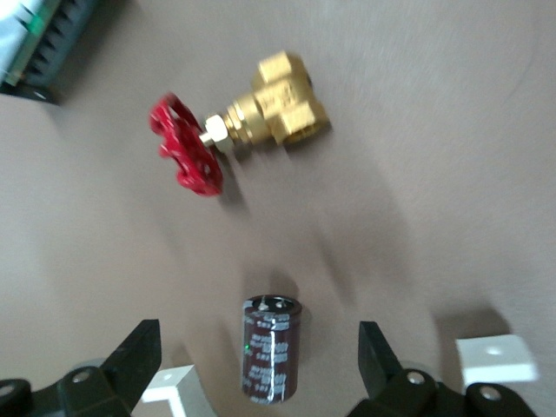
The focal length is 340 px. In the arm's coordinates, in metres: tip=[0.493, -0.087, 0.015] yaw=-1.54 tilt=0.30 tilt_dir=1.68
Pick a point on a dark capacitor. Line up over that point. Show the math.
Dark capacitor: at (272, 349)
Where the gripper would land: (259, 339)
Gap right in the image ≈ 0.007 m
Gap up in the image ≈ -0.004 m
Image right, in the arm's axes = (cos(yaw), sin(yaw)) = (cos(-1.54), sin(-1.54)) = (0.031, -1.000)
Image up, in the arm's axes = (-sin(yaw), cos(yaw)) = (1.000, 0.031)
Move = gap right × image right + gap up × image up = 0.007 × (0.031, -1.000) + (-0.004) × (1.000, 0.031) = (-0.004, -0.007) m
Target = tip + move = (0.493, -0.087) + (-0.004, -0.007) = (0.489, -0.094) m
Length of the move = √((-0.004)² + (-0.007)²) = 0.008 m
Already lined up (within 0.02 m)? 0.008 < 0.02, so yes
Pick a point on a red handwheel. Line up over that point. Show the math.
Red handwheel: at (184, 145)
Where the gripper would land: (259, 339)
Gap right in the image ≈ -0.026 m
Gap up in the image ≈ 0.093 m
Image right, in the arm's axes = (cos(yaw), sin(yaw)) = (cos(-1.54), sin(-1.54)) = (0.031, -1.000)
Image up, in the arm's axes = (-sin(yaw), cos(yaw)) = (1.000, 0.031)
Move = gap right × image right + gap up × image up = -0.026 × (0.031, -1.000) + 0.093 × (1.000, 0.031) = (0.092, 0.029) m
Target = tip + move = (0.493, -0.087) + (0.092, 0.029) = (0.585, -0.058) m
Length of the move = √(0.092² + 0.029²) = 0.096 m
Already lined up (within 0.02 m)? 0.096 ≥ 0.02, so no
